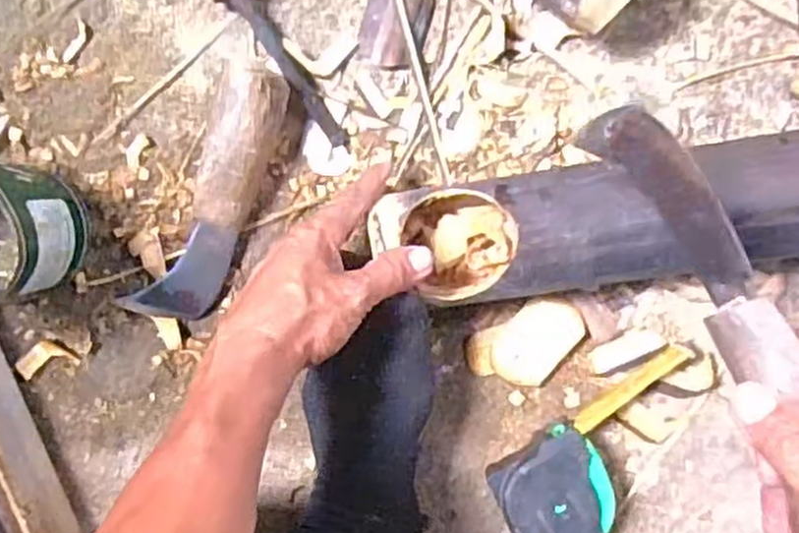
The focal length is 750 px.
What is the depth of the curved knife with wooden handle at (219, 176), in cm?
53.4
